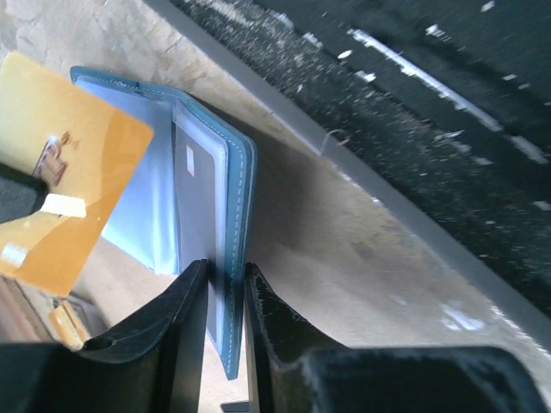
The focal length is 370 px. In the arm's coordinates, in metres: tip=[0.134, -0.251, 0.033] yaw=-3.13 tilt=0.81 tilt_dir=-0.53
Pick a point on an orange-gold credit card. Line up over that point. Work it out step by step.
Orange-gold credit card: at (46, 198)
Where the gripper would land: (263, 246)
Gap right in the image ≈ -0.055 m
Gap up in the image ≈ 0.029 m
Image right, in the arm's axes = (cos(yaw), sin(yaw)) = (cos(-3.13), sin(-3.13)) = (-1.000, -0.012)
Image up, in the arm's axes = (-sin(yaw), cos(yaw)) = (0.012, -1.000)
Move = gap right × image right + gap up × image up = -0.055 × (-1.000, -0.012) + 0.029 × (0.012, -1.000) = (0.055, -0.028) m
New position = tip + move = (0.134, -0.251) + (0.055, -0.028) = (0.189, -0.279) m
Length of the move = √(0.055² + (-0.028)²) = 0.062 m
Lined up before the move (within 0.02 m)? 0.062 ≥ 0.02, so no
